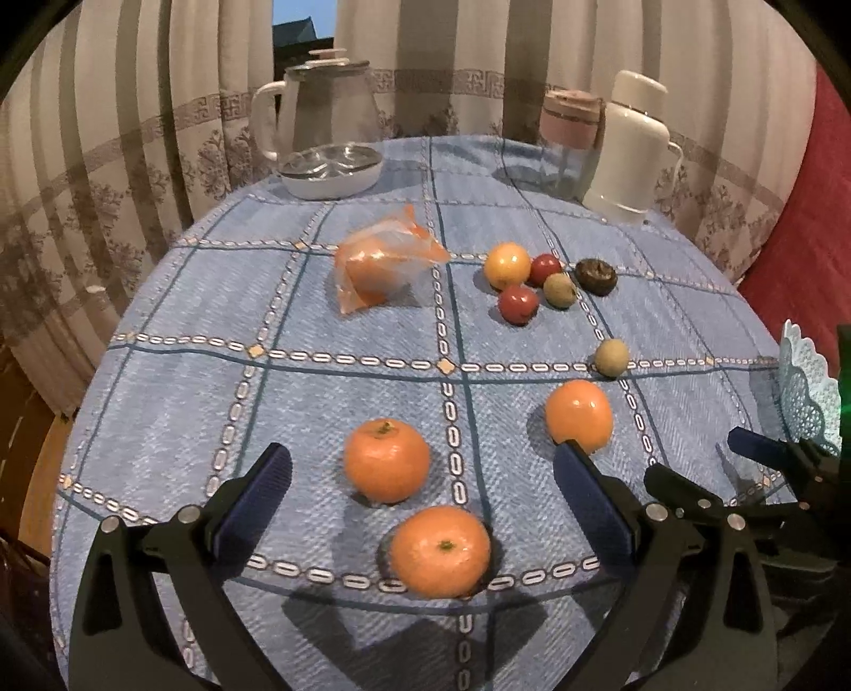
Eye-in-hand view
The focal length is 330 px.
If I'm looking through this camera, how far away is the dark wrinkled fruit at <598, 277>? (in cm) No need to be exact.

It's about 26 centimeters away.

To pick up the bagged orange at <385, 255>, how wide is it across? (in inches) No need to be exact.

Looks like 2 inches.

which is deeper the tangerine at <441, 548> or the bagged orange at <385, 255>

The bagged orange, by depth.

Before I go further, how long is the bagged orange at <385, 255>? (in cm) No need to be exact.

It's about 8 centimeters long.

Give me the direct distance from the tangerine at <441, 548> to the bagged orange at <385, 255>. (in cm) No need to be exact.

My estimate is 18 centimeters.

